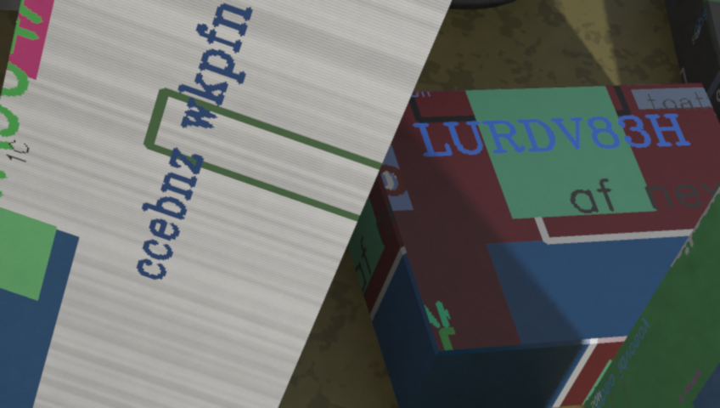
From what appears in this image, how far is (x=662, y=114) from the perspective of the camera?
55.3 centimetres

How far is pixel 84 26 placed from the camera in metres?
0.307

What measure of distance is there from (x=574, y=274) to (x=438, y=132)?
0.048 meters

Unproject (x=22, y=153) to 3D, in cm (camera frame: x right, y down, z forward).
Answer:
(-5.0, -0.8, 32.9)

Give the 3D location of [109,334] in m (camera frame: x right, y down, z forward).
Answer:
(-0.041, 0.021, 0.358)

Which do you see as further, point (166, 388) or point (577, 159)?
point (577, 159)

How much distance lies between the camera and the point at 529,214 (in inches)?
20.49

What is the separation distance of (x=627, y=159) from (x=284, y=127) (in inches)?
9.42

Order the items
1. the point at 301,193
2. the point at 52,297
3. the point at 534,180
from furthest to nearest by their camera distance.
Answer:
1. the point at 534,180
2. the point at 52,297
3. the point at 301,193

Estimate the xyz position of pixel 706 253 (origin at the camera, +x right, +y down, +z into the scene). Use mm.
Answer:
(56, 8, 360)

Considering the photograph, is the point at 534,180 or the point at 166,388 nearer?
the point at 166,388

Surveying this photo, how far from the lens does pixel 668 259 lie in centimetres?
52.3

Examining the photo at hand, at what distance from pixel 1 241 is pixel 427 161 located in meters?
0.191

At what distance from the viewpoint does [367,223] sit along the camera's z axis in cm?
52.3

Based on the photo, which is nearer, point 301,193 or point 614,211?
point 301,193

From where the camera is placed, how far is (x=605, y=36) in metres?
0.607

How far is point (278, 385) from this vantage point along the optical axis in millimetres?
358

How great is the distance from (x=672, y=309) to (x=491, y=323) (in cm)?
12.8

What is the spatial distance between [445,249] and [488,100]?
50 mm

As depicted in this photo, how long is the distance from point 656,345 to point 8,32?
9.12 inches

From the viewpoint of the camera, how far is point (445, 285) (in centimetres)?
50.0

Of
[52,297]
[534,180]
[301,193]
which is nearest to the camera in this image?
[301,193]

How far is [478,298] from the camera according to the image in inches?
19.70
